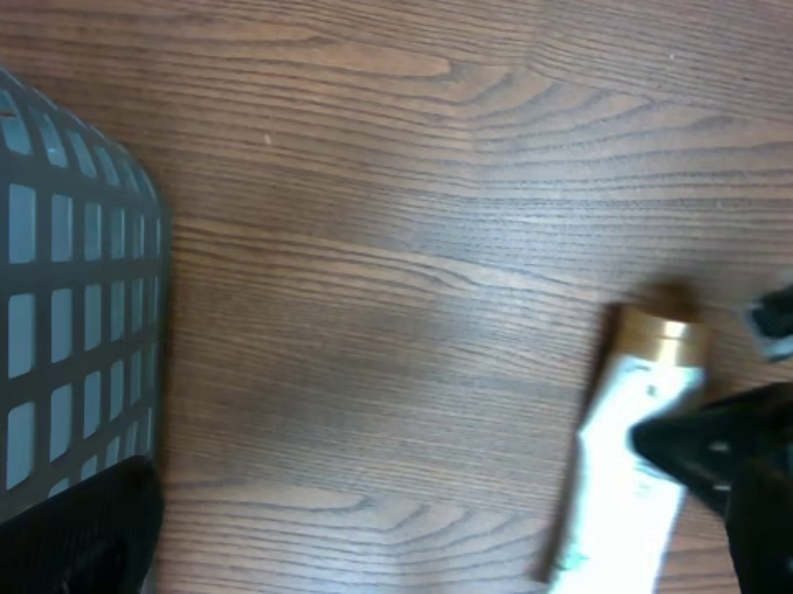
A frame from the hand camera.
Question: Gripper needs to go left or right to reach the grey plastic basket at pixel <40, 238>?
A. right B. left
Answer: B. left

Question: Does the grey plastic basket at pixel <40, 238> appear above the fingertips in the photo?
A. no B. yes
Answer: B. yes

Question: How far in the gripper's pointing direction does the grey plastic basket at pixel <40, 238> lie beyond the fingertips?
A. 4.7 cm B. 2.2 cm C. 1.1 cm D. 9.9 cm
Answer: D. 9.9 cm

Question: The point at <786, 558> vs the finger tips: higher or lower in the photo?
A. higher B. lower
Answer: B. lower

